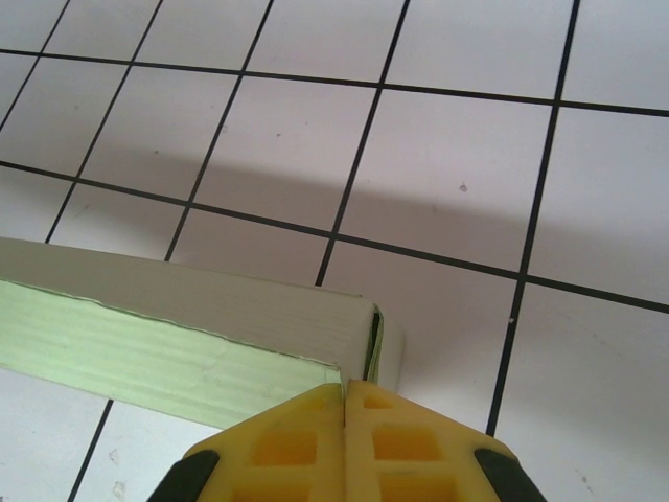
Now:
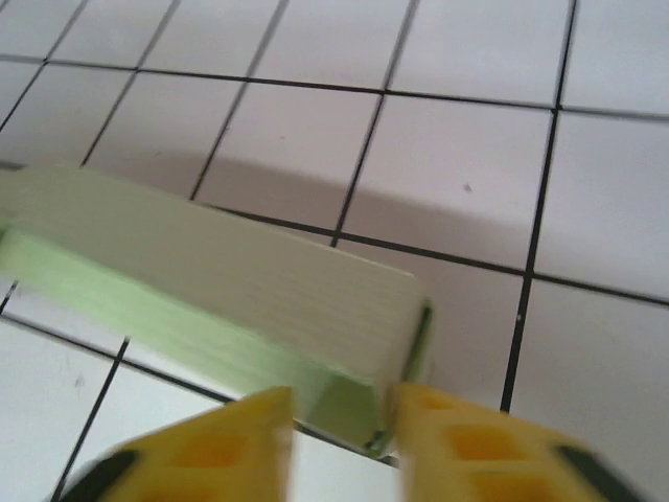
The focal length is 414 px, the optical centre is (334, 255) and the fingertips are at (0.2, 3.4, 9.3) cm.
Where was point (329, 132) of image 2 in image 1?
[326, 129]
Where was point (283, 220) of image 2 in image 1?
[278, 220]
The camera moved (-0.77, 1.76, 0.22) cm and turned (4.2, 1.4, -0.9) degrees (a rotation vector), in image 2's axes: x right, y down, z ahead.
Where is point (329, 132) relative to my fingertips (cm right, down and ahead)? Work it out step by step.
Match in image 1: (326, 129)
Lens distortion: small
Corrected for the turn = (326, 129) rotated by (-4.2, -1.4, 0.9) degrees = (318, 161)
Parallax in y = 161 - 132 = 29 px
Pixels from centre = 161 - 255 = -94 px
Depth = (focal length · move down - pixels from centre · move ahead) / parallax = (414 · 1.76 - (-94) · 0.22) / 29 = (728.64 - (-20.68)) / 29 = 749.32 / 29 = 25.8 cm
Right of the camera = (x - centre x) · depth / focal length = (329 - 334) · 25.8 / 414 = -0.3 cm
Down from the camera = (y - centre y) · depth / focal length = (132 - 255) · 25.8 / 414 = -7.7 cm
From the fingertips = (right, down, depth) - fingertips = (-0.3, -7.7, 25.8) - (0.2, 3.4, 9.3) = (-0.5, -11.1, 16.5) cm
Between the fingers? no
